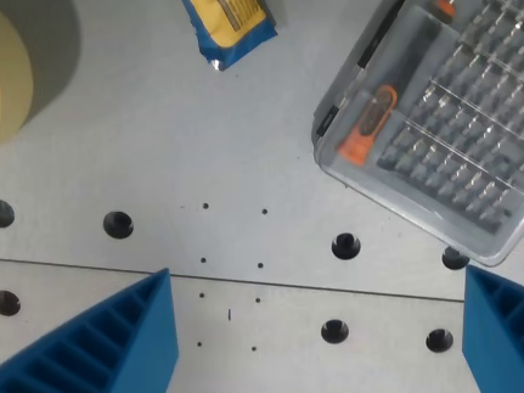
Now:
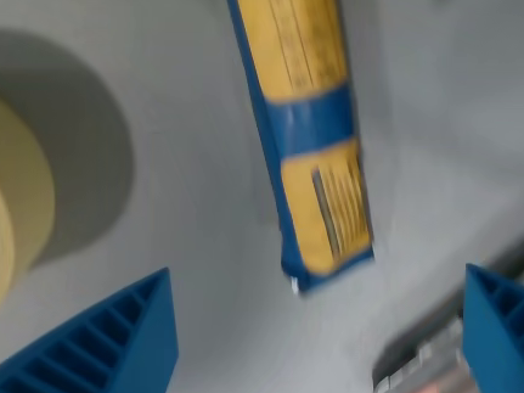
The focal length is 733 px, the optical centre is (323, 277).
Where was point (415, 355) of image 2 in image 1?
[337, 111]
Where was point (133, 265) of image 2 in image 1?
[100, 96]
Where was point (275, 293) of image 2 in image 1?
[214, 90]
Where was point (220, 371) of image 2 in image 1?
[194, 171]
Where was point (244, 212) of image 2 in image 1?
[168, 26]
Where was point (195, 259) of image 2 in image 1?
[144, 78]
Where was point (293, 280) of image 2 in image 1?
[214, 63]
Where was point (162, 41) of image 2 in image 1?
out of view
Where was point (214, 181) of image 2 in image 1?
[138, 7]
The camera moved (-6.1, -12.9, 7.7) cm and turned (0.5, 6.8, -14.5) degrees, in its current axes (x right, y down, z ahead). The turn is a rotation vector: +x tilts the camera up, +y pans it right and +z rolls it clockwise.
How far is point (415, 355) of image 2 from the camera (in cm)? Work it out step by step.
In image 1: (337, 111)
Lens distortion: small
Without the rotation = (337, 111) rotated by (-0.5, -6.8, 14.5) degrees = (291, 115)
Shift in y = 115 - 355 = -240 px
Pixels from centre = 115 - 277 = -162 px
Depth = (focal length * move down - pixels from centre * move ahead) / shift = (733 * (-12.9) - (-162) * 7.7) / (-240) = (-9455.7 - (-1247.4)) / (-240) = -8208.3 / (-240) = 34.2 cm
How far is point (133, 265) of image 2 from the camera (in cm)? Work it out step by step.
In image 1: (100, 96)
Lens distortion: small
Without the rotation = (100, 96) rotated by (-0.5, -6.8, 14.5) degrees = (57, 32)
Shift in y = 32 - 265 = -233 px
Pixels from centre = 32 - 277 = -245 px
Depth = (focal length * move down - pixels from centre * move ahead) / shift = (733 * (-12.9) - (-245) * 7.7) / (-233) = (-9455.7 - (-1886.5)) / (-233) = -7569.2 / (-233) = 32.5 cm
